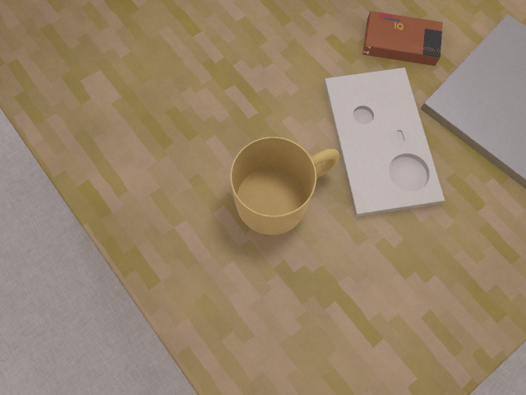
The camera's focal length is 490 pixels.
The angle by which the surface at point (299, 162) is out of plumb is 1 deg.
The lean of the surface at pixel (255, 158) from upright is 2 deg.
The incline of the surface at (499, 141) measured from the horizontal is 0 deg.
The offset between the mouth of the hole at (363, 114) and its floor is 0.7 cm.
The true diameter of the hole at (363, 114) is 2.3 cm.
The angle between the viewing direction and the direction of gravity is 19 deg.
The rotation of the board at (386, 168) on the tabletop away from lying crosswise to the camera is 81 deg.
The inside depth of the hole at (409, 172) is 0.9 cm.
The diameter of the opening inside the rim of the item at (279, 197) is 7.6 cm.
